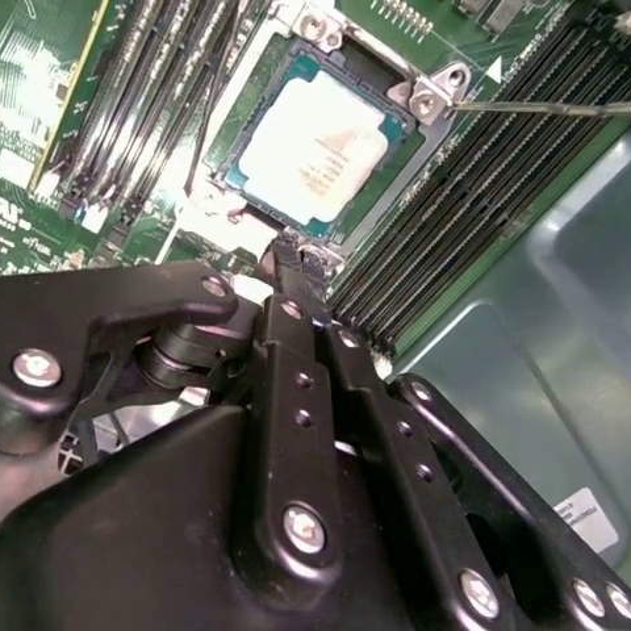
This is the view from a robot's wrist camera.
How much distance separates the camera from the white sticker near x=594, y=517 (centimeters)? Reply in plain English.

Relative to the camera, the white sticker near x=594, y=517 sits at a depth of 13.3 cm.

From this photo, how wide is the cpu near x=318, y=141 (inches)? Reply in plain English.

From the image, the width of the cpu near x=318, y=141 is estimated at 1.9 in.

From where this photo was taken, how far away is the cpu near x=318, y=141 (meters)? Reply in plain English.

In camera coordinates, the cpu near x=318, y=141 has a depth of 0.184 m.

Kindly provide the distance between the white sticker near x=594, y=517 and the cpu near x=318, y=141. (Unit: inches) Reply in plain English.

In the real scene, the white sticker near x=594, y=517 and the cpu near x=318, y=141 are separated by 5.5 in, point to point.

